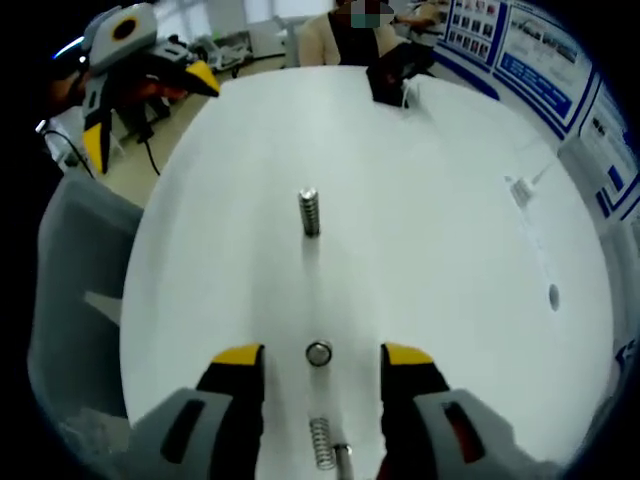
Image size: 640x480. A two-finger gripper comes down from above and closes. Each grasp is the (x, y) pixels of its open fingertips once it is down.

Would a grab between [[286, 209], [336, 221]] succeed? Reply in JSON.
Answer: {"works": true}

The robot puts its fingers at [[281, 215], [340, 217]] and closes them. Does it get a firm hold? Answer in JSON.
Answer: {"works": true}

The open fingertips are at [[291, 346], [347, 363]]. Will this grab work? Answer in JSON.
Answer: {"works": true}

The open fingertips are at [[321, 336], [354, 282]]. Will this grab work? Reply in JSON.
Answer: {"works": false, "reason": "finger_hits_object"}

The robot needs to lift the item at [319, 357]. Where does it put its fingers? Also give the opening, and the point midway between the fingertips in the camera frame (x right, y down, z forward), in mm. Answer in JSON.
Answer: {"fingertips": [[297, 338], [344, 364]], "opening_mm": 37, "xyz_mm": [-2, 71, 131]}

